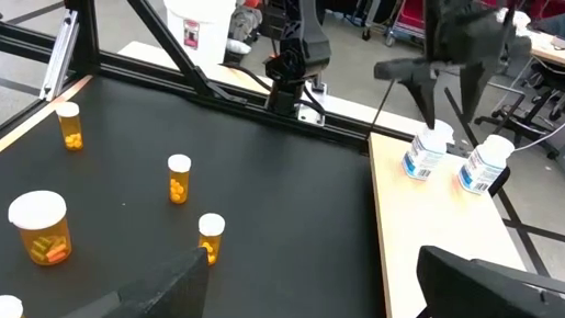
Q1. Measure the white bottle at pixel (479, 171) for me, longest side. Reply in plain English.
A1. At full length, the white bottle at pixel (479, 171) measures close to 88 mm.

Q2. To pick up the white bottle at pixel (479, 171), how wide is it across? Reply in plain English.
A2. The real-world width of the white bottle at pixel (479, 171) is close to 48 mm.

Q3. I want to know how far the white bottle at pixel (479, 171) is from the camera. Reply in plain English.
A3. The white bottle at pixel (479, 171) lies at roughly 527 mm from the camera.

